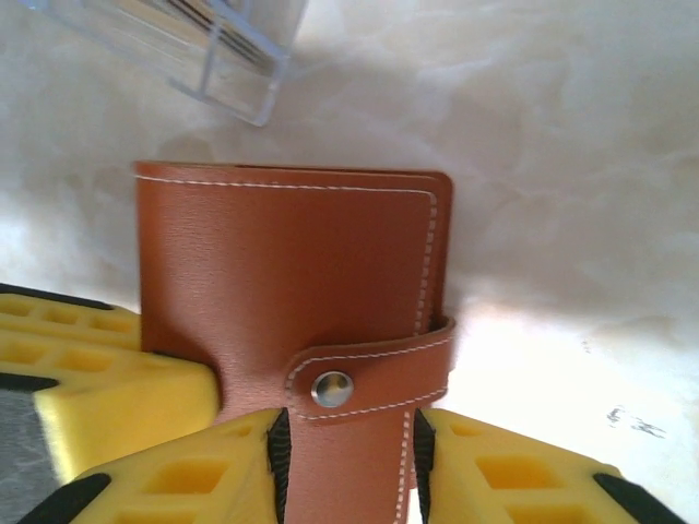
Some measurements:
remaining stroke from the jaw tips to the snap strap at 371,377 (m):
0.02
